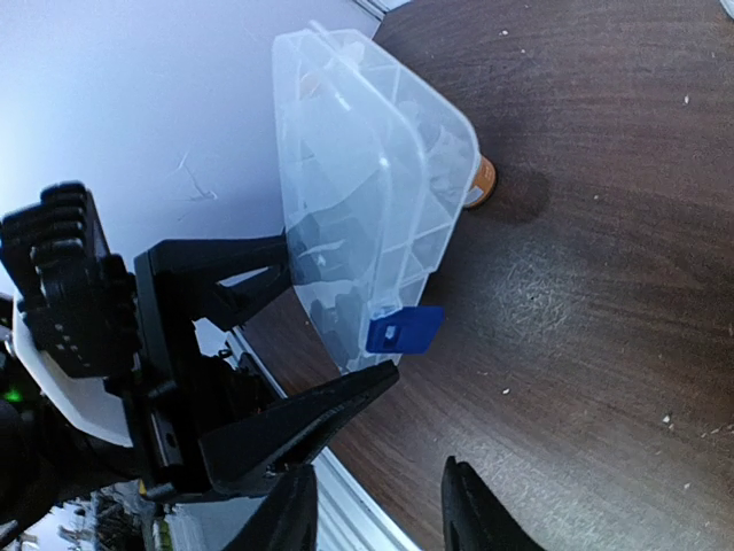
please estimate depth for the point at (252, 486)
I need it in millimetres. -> That's 123 mm.
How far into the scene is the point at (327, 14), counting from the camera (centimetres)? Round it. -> The depth is 68 cm.
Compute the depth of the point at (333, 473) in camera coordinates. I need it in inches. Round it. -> Its depth is about 15 in.
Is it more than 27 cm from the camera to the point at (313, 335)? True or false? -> True
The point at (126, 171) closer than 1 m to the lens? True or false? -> True
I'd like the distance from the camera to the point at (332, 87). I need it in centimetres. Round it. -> 8 cm.
